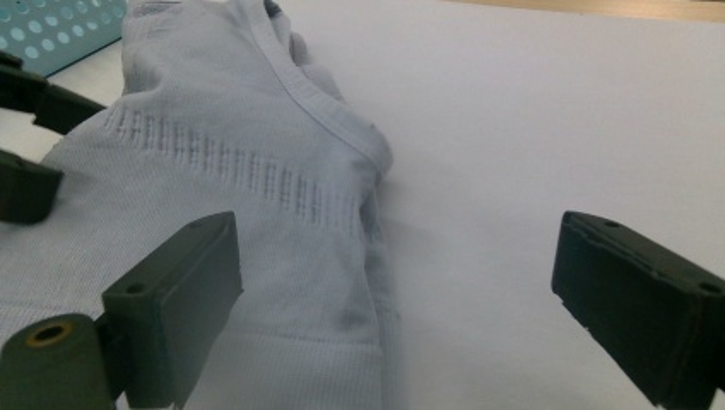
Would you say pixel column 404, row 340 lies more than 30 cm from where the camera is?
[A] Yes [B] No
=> [B] No
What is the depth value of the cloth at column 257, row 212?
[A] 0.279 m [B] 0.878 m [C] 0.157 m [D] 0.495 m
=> [C] 0.157 m
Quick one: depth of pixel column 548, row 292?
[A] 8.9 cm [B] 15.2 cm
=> [B] 15.2 cm
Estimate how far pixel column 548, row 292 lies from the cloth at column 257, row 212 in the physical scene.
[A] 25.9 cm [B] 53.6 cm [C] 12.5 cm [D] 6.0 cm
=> [C] 12.5 cm
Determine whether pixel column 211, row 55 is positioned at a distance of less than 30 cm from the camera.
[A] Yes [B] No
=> [A] Yes
